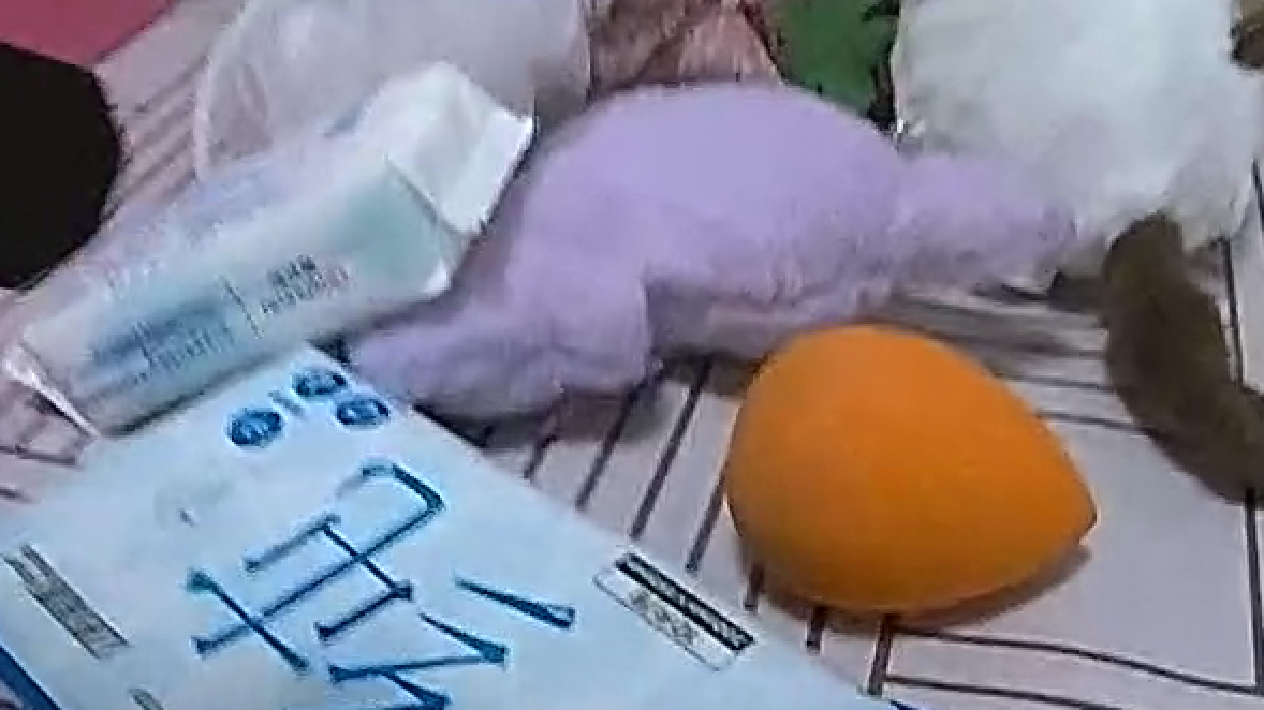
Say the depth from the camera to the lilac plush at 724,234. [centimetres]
~24 cm

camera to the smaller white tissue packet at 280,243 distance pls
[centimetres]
~23 cm

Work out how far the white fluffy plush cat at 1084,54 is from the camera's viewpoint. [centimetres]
~25 cm

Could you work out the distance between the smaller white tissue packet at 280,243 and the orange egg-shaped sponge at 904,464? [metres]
~0.09 m

